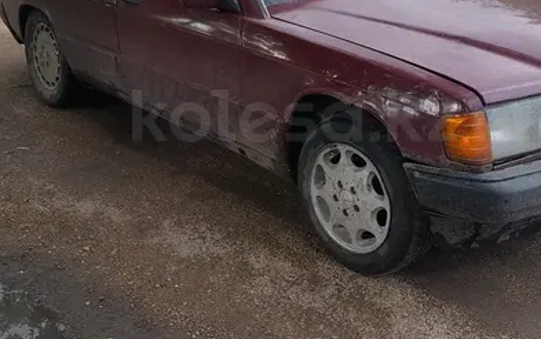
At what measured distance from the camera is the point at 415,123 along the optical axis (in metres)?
3.17

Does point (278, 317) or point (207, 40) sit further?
point (207, 40)

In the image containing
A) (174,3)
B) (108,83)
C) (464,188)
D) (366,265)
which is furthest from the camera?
(108,83)

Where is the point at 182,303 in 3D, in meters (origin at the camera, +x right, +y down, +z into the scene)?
(-0.39, 0.59, 3.62)

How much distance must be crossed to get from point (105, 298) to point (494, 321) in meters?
1.70

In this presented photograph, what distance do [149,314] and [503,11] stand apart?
2128 mm

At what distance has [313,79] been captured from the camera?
357 cm

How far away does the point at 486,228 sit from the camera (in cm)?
329

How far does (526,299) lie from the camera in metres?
3.51

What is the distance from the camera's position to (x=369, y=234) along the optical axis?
3.64 metres

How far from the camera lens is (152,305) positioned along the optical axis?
11.9 feet

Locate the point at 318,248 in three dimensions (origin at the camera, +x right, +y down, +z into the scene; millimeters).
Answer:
(239, 388, 4012)

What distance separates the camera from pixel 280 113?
12.5 feet

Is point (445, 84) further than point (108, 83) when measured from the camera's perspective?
No

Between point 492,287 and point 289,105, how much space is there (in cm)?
123

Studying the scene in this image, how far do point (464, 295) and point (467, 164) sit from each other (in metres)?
0.75

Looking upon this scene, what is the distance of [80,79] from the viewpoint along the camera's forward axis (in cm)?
561

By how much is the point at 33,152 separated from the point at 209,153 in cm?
117

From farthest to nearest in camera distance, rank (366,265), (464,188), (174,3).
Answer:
(174,3)
(366,265)
(464,188)

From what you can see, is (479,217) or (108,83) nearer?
(479,217)

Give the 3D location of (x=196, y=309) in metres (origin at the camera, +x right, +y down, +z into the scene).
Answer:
(-0.32, 0.60, 3.57)

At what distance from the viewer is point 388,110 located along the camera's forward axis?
10.6 feet

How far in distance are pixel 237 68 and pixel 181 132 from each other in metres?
1.61
